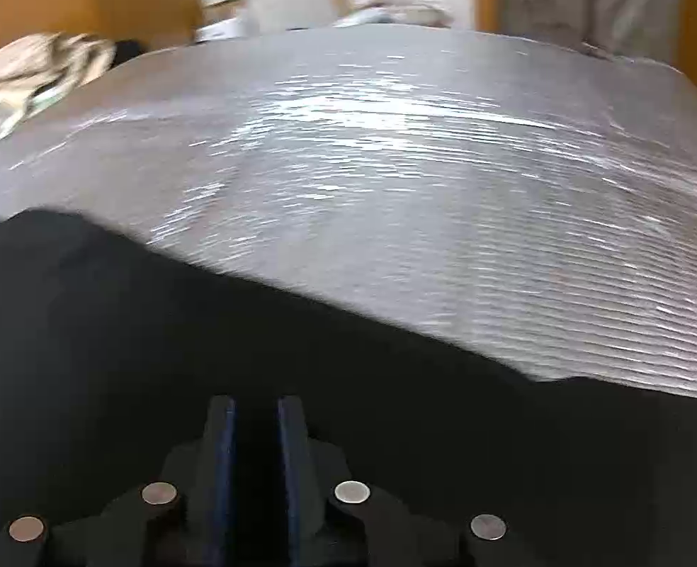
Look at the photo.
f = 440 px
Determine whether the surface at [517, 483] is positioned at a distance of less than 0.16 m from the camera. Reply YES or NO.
YES

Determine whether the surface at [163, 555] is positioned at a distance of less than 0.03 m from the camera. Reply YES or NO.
NO

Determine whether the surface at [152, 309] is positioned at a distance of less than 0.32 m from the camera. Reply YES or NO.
YES

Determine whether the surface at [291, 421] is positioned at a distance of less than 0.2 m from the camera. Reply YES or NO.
YES

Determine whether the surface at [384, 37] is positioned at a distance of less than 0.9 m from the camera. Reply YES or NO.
YES

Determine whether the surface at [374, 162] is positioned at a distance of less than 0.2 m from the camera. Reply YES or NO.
NO

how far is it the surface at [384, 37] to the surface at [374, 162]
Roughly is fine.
approx. 0.33 m

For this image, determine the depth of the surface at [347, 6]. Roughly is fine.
approx. 1.11 m

